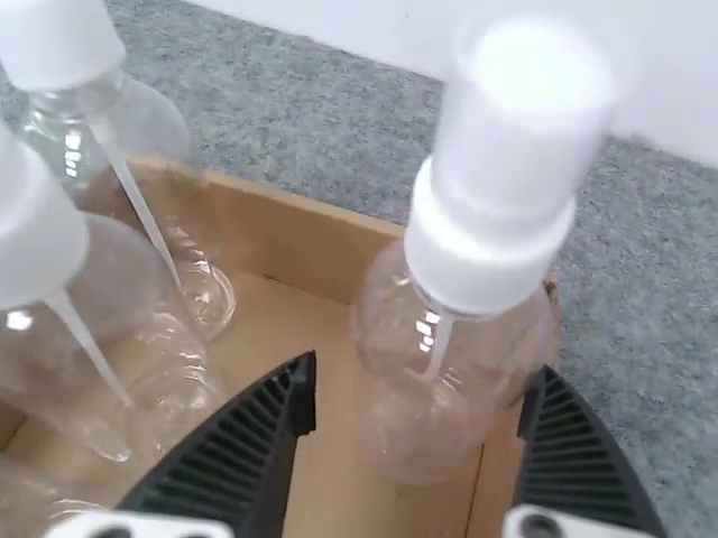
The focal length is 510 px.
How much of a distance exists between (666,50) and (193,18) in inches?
10.48

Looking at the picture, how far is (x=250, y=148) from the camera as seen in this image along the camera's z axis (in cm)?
26.2

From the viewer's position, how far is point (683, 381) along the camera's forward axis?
0.192m

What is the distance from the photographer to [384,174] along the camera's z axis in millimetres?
252

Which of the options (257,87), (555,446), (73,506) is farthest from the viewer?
(257,87)

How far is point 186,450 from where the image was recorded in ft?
0.301

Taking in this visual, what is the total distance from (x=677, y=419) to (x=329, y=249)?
14.0 centimetres

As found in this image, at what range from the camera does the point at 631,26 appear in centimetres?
24.9

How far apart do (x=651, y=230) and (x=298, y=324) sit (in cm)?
16.0

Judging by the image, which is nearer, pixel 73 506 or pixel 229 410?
pixel 229 410

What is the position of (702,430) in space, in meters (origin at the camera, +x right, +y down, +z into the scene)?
(0.125, 0.060, 0.183)

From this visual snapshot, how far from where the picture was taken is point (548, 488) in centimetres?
8.4

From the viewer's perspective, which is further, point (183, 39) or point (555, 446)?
point (183, 39)

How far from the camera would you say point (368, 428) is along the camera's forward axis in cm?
17.5

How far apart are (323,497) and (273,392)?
0.074 metres

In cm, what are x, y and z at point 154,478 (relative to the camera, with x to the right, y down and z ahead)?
(-3.3, 3.5, 8.5)

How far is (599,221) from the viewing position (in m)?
0.227
